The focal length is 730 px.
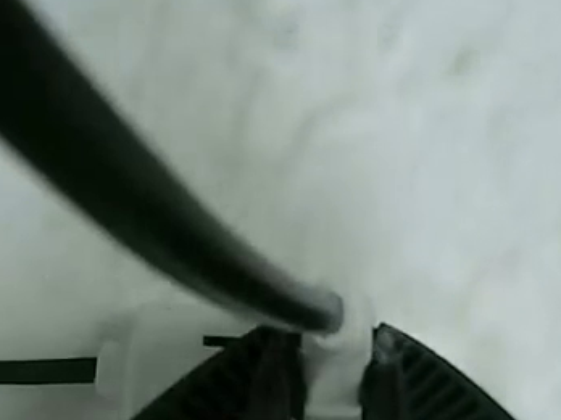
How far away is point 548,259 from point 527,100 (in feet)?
0.126

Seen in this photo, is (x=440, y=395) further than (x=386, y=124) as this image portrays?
No

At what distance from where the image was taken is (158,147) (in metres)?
0.172

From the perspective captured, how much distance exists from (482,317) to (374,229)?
31mm

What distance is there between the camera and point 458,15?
0.581 feet

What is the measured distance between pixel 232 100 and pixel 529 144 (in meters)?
0.070

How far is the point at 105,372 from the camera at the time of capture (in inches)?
6.26

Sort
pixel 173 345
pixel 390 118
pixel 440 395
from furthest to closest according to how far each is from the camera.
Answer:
pixel 390 118
pixel 173 345
pixel 440 395

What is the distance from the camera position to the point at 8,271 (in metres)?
0.166

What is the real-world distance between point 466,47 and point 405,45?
15mm

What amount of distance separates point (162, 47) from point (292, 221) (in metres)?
0.052

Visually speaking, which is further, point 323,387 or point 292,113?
point 292,113

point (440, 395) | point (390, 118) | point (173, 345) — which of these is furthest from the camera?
point (390, 118)

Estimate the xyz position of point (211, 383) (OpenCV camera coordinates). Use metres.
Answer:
(-0.011, 0.027, 0.114)

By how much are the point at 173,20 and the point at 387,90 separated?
0.177 feet

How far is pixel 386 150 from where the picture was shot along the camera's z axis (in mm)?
169

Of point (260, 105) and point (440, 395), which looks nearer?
point (440, 395)

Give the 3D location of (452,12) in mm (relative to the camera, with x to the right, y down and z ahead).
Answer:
(42, -48, 177)

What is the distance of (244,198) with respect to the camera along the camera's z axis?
6.61 inches

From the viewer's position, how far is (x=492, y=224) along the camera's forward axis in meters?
0.163

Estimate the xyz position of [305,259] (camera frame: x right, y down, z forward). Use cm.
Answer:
(0.6, 1.1, 16.3)

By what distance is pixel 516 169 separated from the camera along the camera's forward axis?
16.6 centimetres

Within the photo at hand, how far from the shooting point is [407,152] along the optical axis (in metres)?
0.169
